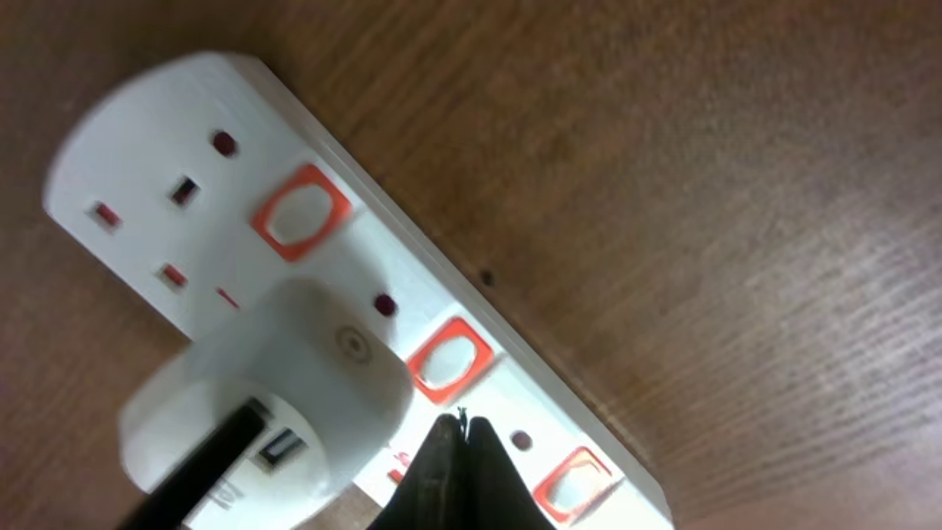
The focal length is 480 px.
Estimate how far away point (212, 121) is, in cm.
11.7
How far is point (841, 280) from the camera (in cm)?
13.7
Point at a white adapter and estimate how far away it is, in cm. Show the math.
Position in the image: (292, 355)
Edge pixels: (192, 346), (338, 492)
Span in pixels = sqrt((338 - 192)^2 + (492 - 346)^2) = 206 px
Real span: about 4.6 cm
Distance = focal length * real span / span in pixels = 480 * 4.6 / 206 = 10.7 cm
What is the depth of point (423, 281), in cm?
12.7
